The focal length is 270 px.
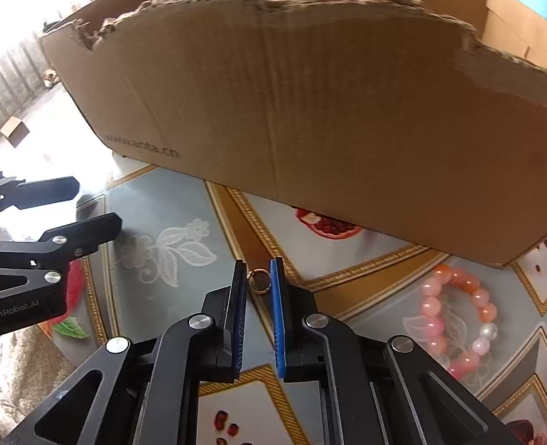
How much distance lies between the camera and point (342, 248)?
0.502 feet

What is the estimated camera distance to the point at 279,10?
63mm

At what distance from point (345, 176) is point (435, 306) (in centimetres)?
8.6

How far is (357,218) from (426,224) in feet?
0.130

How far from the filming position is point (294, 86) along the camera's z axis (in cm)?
8.8

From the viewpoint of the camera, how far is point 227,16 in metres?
0.069

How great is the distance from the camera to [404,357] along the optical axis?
0.212ft

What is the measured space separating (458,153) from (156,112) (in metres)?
0.145

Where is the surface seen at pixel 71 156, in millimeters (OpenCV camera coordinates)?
(-179, -56, 189)

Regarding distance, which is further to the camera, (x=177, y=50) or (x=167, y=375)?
(x=177, y=50)

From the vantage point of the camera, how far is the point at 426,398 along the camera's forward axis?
0.050 metres

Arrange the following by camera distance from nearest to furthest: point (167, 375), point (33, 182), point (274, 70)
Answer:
point (167, 375) → point (274, 70) → point (33, 182)

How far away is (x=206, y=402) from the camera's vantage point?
11.4 cm

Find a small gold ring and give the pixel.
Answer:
(259,291)

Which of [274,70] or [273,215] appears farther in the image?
[273,215]

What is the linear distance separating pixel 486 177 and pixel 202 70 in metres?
0.122

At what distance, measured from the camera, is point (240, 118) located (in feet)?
0.373

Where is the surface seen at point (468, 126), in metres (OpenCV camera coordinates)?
(0.066, -0.031, 0.070)

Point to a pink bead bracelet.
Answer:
[433,326]
